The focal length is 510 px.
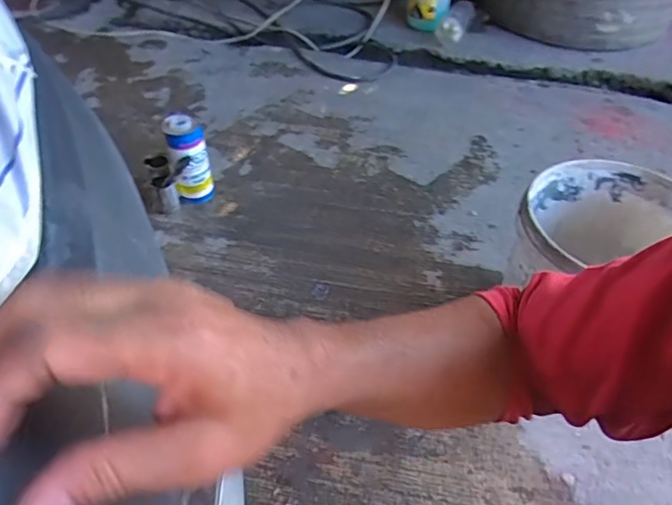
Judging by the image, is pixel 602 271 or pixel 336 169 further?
pixel 336 169

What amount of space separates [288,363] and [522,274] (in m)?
0.695

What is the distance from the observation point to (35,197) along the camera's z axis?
0.322 m

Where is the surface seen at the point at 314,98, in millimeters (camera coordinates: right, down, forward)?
(-65, -464, 1546)

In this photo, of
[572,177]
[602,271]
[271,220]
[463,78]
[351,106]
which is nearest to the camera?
[602,271]

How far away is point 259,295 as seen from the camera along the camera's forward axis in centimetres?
105.9

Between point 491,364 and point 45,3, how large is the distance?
7.469 feet

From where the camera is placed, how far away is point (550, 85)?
1.685 meters

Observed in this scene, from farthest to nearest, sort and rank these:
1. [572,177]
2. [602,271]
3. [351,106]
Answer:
[351,106] > [572,177] > [602,271]

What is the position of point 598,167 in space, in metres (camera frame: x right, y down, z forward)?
(0.462, -0.149, 0.901)

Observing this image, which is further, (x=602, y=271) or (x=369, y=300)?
(x=369, y=300)

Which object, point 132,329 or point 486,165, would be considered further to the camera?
point 486,165

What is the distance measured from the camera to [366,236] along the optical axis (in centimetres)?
118.7

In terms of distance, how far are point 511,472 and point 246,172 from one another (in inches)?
35.76

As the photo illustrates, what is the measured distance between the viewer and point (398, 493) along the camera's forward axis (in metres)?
0.807

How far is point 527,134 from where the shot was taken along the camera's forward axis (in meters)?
1.476

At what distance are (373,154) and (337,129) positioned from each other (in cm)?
15.3

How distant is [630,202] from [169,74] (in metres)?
1.376

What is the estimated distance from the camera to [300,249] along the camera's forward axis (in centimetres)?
114.9

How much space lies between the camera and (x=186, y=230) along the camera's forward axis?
3.865ft

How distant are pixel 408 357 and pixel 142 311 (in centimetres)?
16.3

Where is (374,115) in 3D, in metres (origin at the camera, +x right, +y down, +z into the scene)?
(0.111, -0.399, 1.490)

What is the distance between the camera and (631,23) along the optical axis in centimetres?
179.3
